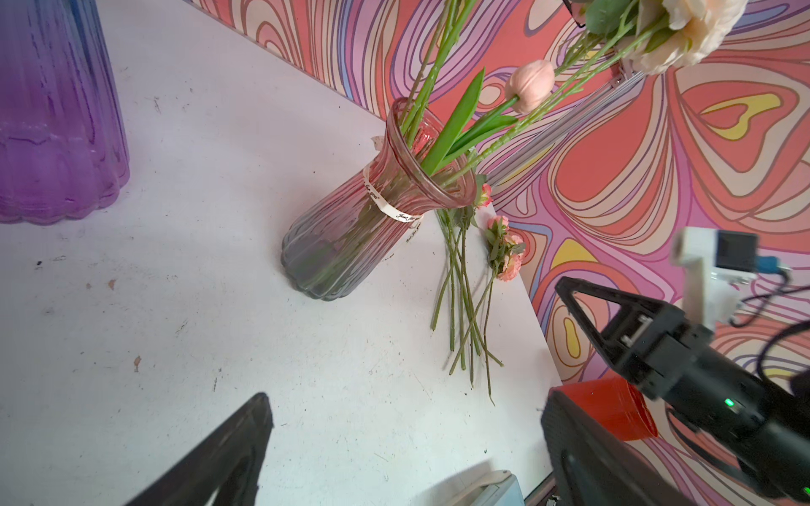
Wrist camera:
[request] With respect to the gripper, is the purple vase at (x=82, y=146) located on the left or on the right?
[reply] Left
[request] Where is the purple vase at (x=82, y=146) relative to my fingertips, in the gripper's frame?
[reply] Left by 214 millimeters, up by 60 millimeters, forward by 137 millimeters
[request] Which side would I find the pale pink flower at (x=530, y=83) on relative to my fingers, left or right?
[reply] Right
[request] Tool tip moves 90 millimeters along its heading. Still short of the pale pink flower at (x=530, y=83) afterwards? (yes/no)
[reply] Yes
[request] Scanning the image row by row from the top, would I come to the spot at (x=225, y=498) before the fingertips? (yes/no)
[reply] No
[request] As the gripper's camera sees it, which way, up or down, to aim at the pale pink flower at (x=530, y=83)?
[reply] Up
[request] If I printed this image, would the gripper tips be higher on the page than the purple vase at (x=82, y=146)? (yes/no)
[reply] No
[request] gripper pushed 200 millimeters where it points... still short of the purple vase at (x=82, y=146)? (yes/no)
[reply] No
